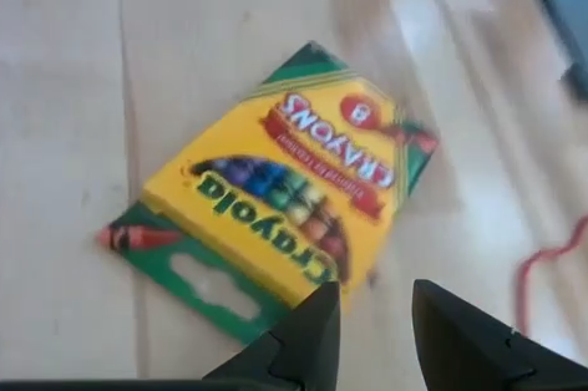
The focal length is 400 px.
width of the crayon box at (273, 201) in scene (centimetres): 7.3
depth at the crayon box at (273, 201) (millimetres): 133
